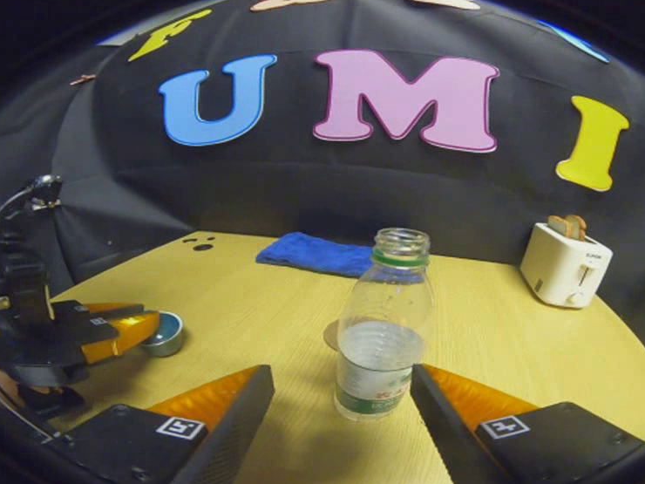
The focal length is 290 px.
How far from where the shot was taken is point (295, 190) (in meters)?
0.716

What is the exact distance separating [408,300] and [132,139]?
906 mm

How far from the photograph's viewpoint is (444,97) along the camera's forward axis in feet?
1.682

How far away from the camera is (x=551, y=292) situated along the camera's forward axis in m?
0.435

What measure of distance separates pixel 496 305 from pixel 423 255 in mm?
403

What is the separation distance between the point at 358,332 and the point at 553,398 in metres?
0.301

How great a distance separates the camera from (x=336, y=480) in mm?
154

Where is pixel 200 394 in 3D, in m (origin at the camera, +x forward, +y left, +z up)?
(0.097, 0.053, -0.070)

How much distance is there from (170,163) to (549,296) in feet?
3.338

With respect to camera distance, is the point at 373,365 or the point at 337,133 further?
the point at 337,133

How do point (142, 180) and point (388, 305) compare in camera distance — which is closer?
point (388, 305)

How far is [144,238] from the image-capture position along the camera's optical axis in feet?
2.590

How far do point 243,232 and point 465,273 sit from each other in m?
0.609

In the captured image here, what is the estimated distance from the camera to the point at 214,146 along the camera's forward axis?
70.1 cm

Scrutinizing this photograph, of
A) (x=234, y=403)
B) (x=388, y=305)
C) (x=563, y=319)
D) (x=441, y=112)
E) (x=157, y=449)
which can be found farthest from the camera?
(x=441, y=112)

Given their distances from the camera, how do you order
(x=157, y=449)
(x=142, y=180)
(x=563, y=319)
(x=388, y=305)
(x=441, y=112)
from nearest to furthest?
(x=157, y=449), (x=388, y=305), (x=563, y=319), (x=441, y=112), (x=142, y=180)

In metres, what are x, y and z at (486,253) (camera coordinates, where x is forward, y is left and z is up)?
(0.649, -0.417, -0.016)

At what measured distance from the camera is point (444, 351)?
1.102 ft

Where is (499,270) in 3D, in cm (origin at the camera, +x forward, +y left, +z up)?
(60.2, -43.1, -6.1)

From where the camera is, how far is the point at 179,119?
65.8cm

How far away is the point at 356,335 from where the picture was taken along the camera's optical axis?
177mm

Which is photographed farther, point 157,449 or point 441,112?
point 441,112

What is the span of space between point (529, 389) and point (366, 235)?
1.800 feet
